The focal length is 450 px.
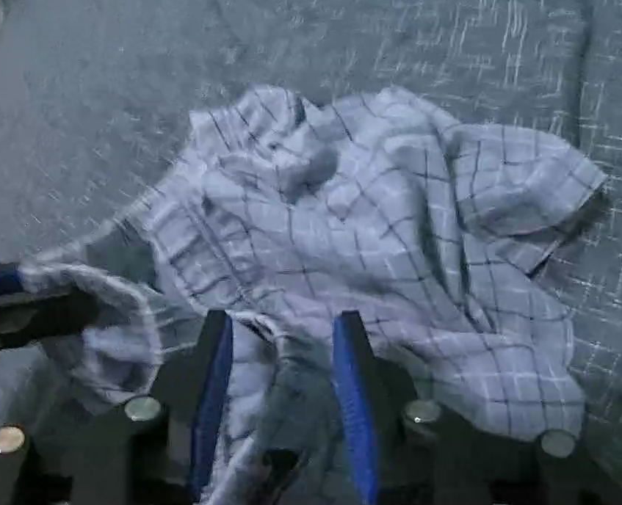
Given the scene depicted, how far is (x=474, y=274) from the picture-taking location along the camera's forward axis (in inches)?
5.72

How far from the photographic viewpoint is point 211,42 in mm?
280

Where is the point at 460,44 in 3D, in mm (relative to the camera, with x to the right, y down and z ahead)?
(73, -98, 191)

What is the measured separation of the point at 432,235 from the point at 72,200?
26.0cm

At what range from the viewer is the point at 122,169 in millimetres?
275

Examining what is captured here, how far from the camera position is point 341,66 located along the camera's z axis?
21.8 centimetres

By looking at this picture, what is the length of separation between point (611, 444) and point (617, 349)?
3.2 cm

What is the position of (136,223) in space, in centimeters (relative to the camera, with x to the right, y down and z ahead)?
(-7.2, -1.1, 17.5)

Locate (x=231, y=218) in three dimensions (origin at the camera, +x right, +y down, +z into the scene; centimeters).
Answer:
(-2.9, -1.2, 16.3)

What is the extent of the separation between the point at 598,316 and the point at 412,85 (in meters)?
0.130

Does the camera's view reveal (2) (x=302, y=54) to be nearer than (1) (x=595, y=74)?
No

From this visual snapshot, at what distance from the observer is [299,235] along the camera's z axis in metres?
0.151

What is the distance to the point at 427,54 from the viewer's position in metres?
0.198

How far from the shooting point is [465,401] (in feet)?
0.430

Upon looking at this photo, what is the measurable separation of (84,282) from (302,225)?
0.263ft

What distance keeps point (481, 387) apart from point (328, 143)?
0.106m

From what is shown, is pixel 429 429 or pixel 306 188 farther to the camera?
pixel 306 188

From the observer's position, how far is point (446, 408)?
8.0 cm

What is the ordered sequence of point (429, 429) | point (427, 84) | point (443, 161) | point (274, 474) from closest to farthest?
point (429, 429) < point (274, 474) < point (443, 161) < point (427, 84)

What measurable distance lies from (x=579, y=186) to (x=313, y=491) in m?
0.140

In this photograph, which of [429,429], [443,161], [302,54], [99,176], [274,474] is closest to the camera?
[429,429]

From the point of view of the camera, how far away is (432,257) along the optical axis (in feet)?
0.465

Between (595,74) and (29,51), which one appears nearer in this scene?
(595,74)
